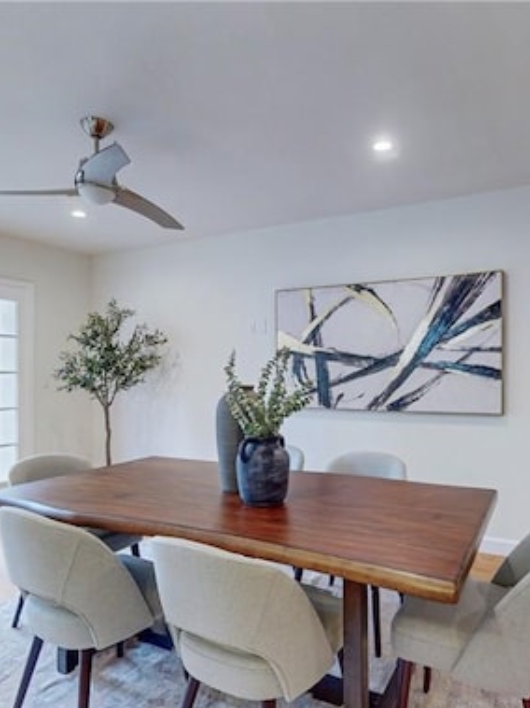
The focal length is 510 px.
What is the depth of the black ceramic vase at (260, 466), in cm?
189.8
